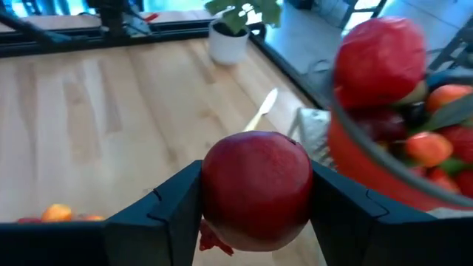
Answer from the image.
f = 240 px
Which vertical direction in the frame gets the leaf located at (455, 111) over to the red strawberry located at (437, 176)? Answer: down
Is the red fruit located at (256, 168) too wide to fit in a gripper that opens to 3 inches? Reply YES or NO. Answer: NO
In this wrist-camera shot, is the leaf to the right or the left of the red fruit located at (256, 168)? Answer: right
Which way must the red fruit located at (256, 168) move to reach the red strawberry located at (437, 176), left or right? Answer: right
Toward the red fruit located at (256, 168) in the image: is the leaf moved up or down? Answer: down
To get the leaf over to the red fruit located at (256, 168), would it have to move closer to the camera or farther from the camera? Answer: closer
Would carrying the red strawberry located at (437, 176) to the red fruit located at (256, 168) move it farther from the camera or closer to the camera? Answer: closer
